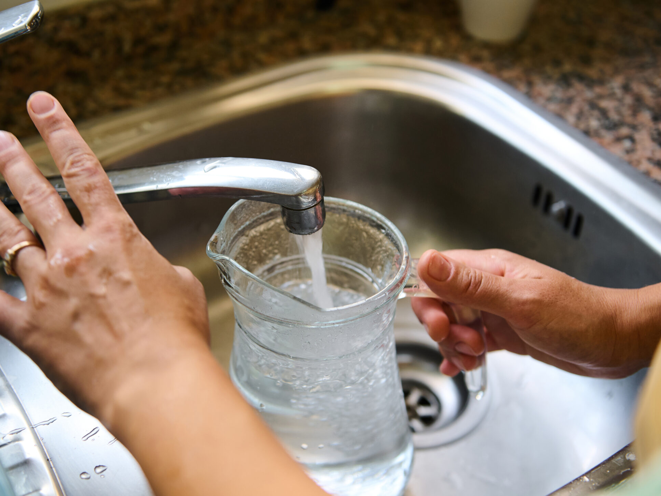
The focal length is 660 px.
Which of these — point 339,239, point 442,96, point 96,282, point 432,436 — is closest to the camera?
point 96,282

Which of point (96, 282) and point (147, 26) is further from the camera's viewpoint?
point (147, 26)

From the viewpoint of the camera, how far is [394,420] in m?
0.48

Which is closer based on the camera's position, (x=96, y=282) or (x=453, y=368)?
(x=96, y=282)

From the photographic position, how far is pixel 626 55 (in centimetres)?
84

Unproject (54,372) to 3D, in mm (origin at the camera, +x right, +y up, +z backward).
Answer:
(-142, -64, -333)

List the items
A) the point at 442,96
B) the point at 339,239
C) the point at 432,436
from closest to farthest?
the point at 339,239 → the point at 432,436 → the point at 442,96

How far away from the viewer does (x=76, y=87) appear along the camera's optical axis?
73cm

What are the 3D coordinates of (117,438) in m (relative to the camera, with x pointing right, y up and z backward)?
(-0.11, -0.10, -0.33)

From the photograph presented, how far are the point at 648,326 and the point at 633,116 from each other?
315 millimetres

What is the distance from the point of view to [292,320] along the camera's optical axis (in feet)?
1.30

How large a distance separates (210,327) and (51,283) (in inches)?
15.1

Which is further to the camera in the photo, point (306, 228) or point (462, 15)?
point (462, 15)

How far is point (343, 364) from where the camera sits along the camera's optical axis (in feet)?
1.41

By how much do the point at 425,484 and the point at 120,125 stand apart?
0.46m

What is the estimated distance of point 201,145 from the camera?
702 mm

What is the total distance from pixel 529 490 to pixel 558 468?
0.13 ft

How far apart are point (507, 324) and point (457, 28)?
0.43 meters

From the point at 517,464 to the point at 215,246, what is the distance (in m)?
0.35

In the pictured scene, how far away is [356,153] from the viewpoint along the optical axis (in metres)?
0.79

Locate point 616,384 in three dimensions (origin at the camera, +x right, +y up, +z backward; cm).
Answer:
(27, -13, -63)

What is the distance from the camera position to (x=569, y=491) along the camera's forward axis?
391 millimetres

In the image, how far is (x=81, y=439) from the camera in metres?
0.48
